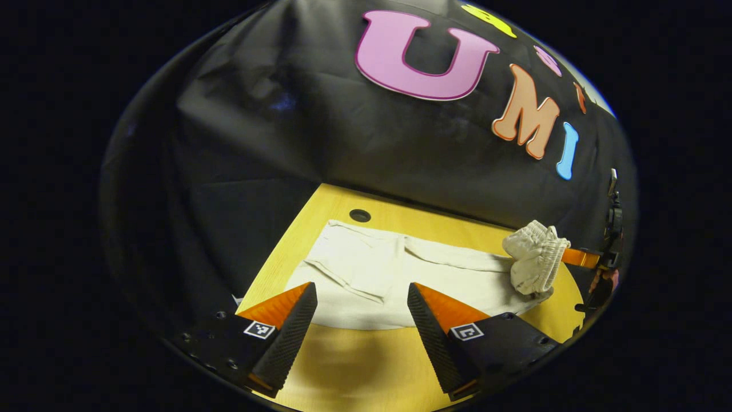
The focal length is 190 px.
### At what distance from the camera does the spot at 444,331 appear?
The range from the camera to the spot at 444,331 is 2.8 inches.

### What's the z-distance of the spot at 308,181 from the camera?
The depth of the spot at 308,181 is 20.2 inches.

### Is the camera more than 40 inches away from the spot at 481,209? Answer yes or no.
no

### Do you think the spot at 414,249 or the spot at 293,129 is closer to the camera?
Weighing the spot at 414,249 against the spot at 293,129 for camera distance, the nearer is the spot at 414,249.

